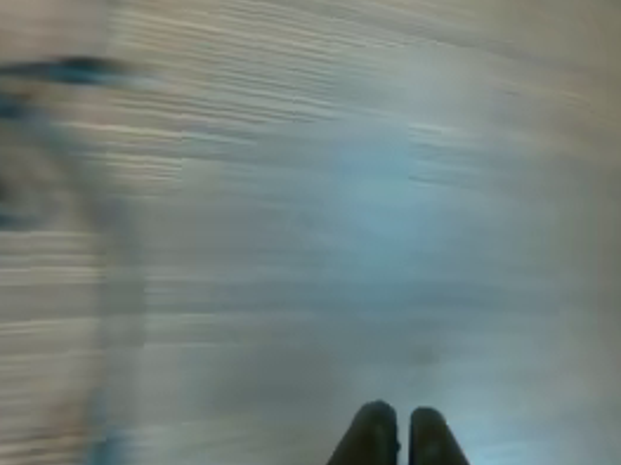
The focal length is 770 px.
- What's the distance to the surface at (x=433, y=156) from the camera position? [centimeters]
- about 38.5 centimeters
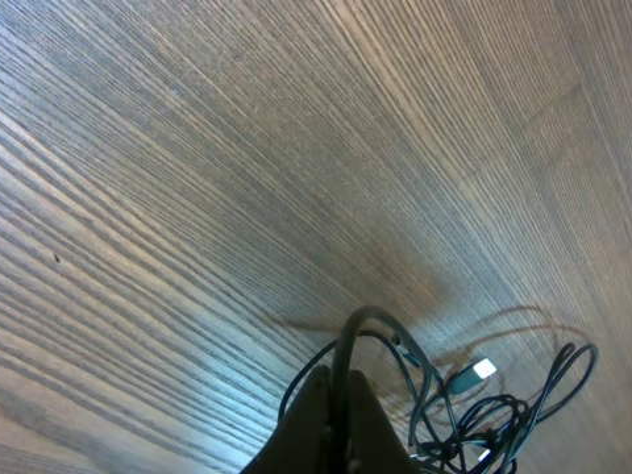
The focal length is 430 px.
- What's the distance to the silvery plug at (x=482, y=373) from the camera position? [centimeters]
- about 34.2 centimeters
